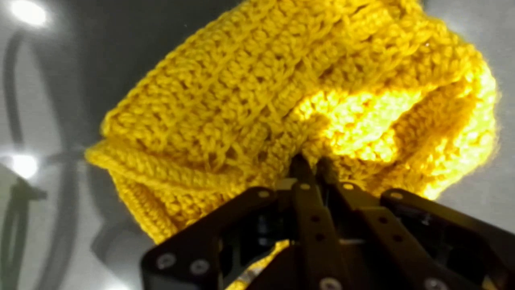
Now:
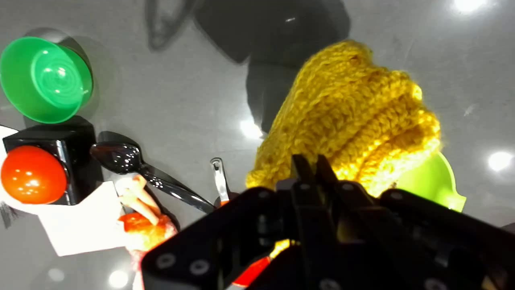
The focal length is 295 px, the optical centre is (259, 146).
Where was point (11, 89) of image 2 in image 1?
out of view
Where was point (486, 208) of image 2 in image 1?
out of view
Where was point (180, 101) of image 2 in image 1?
hidden
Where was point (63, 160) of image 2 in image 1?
out of view
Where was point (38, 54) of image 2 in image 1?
out of view
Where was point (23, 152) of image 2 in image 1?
out of view
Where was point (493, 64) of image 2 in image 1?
out of view
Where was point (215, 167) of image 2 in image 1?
out of view
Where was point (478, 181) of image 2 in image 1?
out of view
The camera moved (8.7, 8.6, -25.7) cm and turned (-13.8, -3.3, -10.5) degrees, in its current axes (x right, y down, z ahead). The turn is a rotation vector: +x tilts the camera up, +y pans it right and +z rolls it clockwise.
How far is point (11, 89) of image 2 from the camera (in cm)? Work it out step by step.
Same point in image 1: out of view, so can't triangulate
Depth ≈ 43.6 cm
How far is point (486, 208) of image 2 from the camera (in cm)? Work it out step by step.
Same point in image 1: out of view, so can't triangulate
Depth ≈ 49.4 cm
